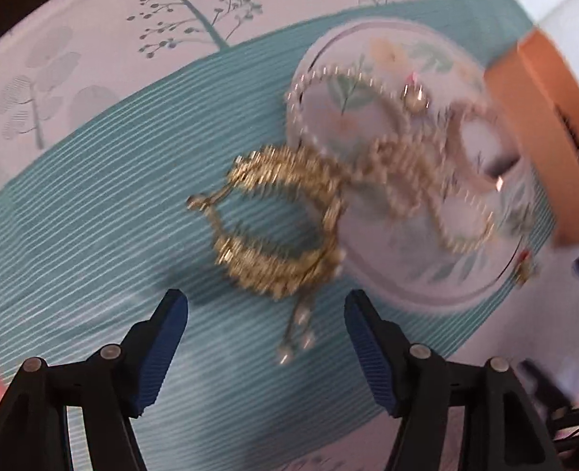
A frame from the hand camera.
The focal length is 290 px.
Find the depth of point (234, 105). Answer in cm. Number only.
14.1

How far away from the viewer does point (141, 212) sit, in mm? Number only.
130

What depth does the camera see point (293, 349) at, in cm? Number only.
13.6

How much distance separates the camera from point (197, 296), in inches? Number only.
5.2

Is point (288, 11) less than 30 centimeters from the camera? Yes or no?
yes

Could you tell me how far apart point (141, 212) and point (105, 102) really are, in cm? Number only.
7.2

